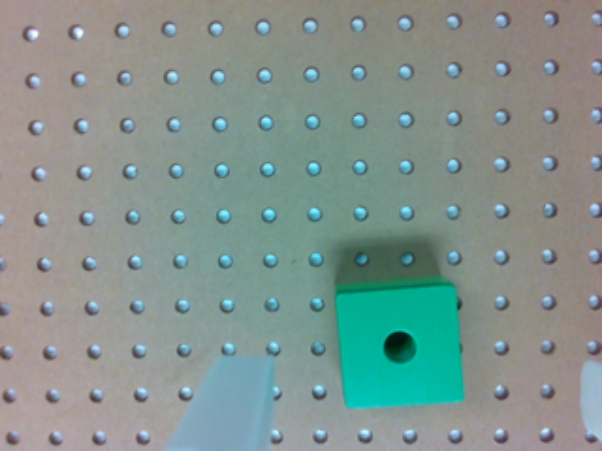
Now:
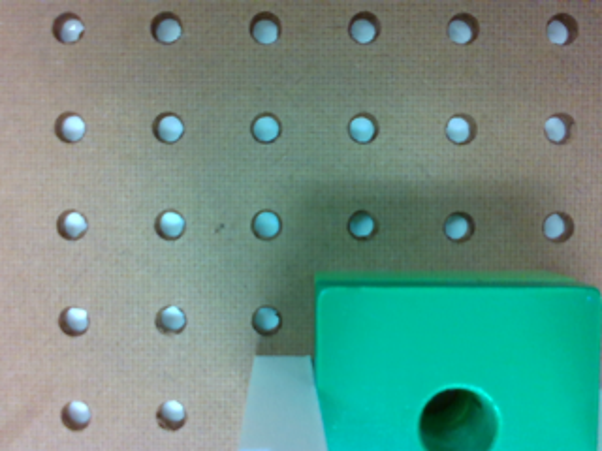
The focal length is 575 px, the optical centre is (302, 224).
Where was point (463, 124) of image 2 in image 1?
[408, 210]
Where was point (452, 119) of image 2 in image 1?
[403, 208]
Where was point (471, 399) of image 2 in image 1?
[409, 338]
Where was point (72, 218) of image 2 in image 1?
[224, 257]
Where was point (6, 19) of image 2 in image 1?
[193, 167]
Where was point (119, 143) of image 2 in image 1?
[246, 223]
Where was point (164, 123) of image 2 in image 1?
[266, 212]
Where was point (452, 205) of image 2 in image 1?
[403, 248]
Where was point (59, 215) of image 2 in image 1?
[218, 256]
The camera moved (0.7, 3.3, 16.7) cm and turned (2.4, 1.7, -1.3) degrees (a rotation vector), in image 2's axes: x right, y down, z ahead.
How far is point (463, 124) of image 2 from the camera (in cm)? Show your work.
Match in image 1: (408, 210)
Lens distortion: small
Without the rotation = (408, 210) rotated by (-2.4, -1.7, 1.3) degrees = (390, 236)
Shift in y = 236 - 124 = 112 px
Pixels from centre = 236 - 224 = 12 px
Depth = (focal length · move down - pixels from centre · move ahead) / shift = (575 · 3.3 - 12 · 16.7) / 112 = (1897.5 - 200.4) / 112 = 1697.1 / 112 = 15.2 cm
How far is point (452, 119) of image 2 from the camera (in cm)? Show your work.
Match in image 1: (403, 208)
Lens distortion: small
Without the rotation = (403, 208) rotated by (-2.4, -1.7, 1.3) degrees = (386, 234)
Shift in y = 234 - 119 = 115 px
Pixels from centre = 234 - 224 = 10 px
Depth = (focal length · move down - pixels from centre · move ahead) / shift = (575 · 3.3 - 10 · 16.7) / 115 = (1897.5 - 167) / 115 = 1730.5 / 115 = 15.0 cm
